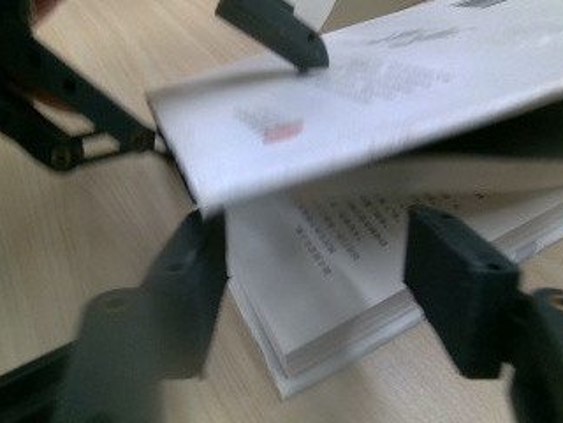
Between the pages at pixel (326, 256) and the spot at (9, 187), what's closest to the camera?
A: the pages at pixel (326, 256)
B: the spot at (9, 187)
A
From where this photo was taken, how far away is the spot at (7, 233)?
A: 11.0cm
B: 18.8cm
B
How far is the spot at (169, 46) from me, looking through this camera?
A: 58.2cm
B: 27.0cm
B
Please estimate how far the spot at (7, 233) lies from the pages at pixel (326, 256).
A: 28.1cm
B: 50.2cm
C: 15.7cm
C
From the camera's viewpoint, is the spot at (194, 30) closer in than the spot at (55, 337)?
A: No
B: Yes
A
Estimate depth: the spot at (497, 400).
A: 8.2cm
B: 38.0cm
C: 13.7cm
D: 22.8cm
C
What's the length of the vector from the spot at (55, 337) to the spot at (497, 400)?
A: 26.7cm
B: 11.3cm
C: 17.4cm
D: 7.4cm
C
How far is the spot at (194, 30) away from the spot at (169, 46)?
2.4cm
